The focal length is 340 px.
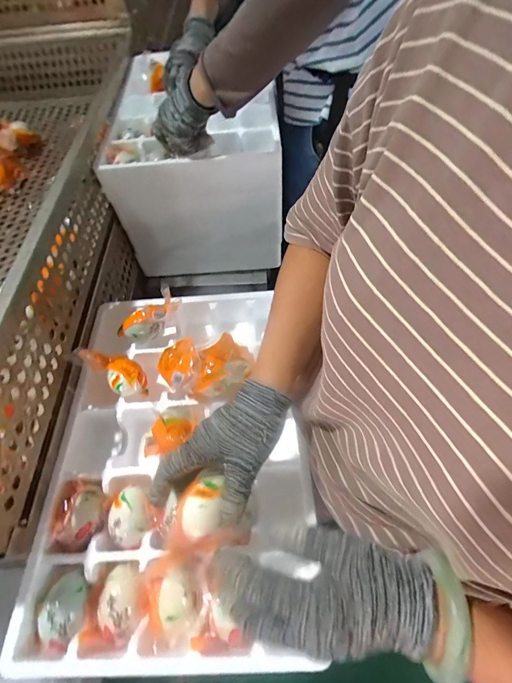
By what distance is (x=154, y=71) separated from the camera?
69.5 centimetres

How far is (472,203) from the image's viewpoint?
165 mm

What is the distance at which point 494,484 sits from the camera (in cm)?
16.0

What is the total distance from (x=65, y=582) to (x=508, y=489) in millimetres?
405

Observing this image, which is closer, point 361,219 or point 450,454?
point 450,454

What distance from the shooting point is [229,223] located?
62.9cm

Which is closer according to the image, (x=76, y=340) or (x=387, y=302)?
(x=387, y=302)

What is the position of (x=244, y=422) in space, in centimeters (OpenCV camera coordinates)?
(-1.0, 6.8, 29.0)

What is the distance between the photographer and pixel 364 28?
1.589 ft

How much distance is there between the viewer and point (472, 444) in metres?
0.168

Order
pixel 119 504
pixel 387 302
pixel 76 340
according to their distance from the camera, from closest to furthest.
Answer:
pixel 387 302 → pixel 119 504 → pixel 76 340

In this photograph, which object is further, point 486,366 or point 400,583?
point 400,583

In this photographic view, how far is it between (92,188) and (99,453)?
45.3 cm

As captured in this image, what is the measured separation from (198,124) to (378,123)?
1.235 ft

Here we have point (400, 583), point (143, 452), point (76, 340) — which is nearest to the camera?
point (400, 583)

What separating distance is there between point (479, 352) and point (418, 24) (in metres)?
0.181

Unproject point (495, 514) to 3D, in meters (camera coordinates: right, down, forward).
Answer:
(0.112, 0.081, 0.160)

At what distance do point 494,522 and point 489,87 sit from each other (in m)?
0.204

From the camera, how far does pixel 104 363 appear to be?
0.445 meters

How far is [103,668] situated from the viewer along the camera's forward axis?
300 millimetres

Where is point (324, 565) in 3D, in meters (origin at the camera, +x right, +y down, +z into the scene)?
(0.046, 0.150, 0.230)

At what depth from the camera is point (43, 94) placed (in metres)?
0.924

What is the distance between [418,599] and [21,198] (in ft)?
2.761
